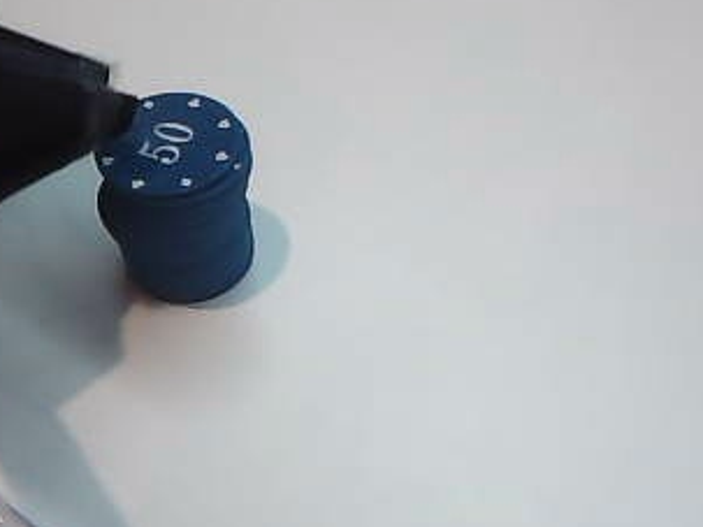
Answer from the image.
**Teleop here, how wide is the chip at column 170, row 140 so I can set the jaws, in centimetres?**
4.0cm

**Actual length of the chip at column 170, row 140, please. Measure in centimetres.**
6.0cm

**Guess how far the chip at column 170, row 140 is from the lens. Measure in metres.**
0.279m

